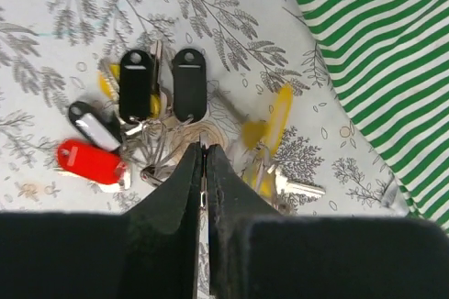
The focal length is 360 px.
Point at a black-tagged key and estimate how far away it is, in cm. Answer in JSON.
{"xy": [189, 68], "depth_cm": 23.2}
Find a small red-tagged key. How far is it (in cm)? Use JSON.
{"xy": [79, 158], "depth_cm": 23.9}
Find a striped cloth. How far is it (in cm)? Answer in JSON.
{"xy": [403, 22], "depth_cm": 21.4}
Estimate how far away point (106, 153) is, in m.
0.24
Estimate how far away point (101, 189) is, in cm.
25.1
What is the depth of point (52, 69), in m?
0.24
